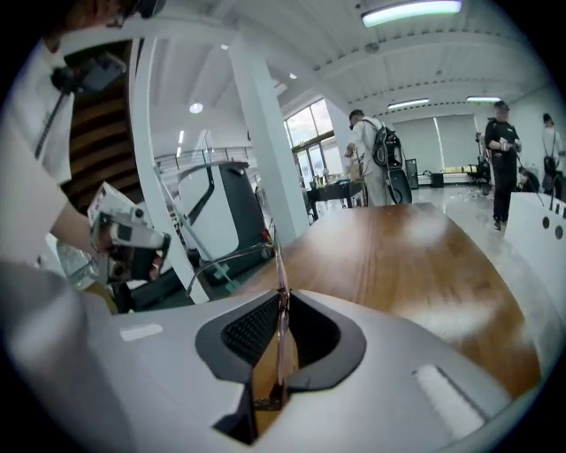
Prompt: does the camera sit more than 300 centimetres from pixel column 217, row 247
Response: No

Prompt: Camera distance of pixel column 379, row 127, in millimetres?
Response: 1054 millimetres

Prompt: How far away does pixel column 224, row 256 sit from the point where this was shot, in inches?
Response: 44.1 inches

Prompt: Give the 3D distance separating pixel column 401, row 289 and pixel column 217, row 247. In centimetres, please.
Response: 121.5 centimetres

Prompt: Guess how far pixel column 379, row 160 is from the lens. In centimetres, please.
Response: 112.8 centimetres

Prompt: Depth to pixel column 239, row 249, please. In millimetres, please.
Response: 1181 millimetres

